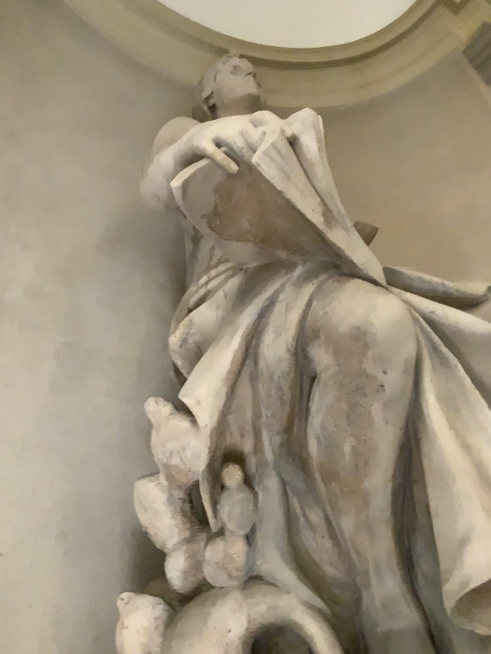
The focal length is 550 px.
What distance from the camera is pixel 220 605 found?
53.0 inches

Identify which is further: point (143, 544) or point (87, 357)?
point (87, 357)

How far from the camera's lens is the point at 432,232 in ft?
11.1

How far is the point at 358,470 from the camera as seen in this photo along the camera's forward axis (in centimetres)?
131

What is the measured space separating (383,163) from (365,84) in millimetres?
789

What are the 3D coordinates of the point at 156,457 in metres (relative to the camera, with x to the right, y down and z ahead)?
(-0.25, 0.37, 1.51)

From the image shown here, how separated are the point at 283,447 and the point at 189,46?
329 centimetres

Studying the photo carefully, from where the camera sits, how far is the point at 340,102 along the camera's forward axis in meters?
4.08

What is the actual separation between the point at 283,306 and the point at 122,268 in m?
1.32

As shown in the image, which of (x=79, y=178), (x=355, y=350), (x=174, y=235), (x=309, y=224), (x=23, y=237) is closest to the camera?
(x=355, y=350)

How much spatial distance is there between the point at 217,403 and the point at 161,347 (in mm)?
1139

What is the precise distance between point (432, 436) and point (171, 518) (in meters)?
0.73

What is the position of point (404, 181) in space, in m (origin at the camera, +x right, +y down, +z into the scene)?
(1.04, -0.95, 3.61)

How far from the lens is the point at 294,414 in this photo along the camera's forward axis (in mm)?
1438

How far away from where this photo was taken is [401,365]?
1.28m

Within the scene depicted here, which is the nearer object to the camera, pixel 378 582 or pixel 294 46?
pixel 378 582

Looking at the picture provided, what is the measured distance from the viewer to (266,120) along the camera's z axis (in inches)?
53.9

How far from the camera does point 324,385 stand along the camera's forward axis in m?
1.31

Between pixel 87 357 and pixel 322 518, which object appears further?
pixel 87 357

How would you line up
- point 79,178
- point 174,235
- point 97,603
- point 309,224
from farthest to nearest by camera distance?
point 174,235, point 79,178, point 97,603, point 309,224

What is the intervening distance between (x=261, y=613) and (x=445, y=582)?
1.52 feet

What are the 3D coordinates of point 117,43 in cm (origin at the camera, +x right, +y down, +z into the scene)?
(-79, -174, 336)

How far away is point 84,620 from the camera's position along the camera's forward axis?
1674mm
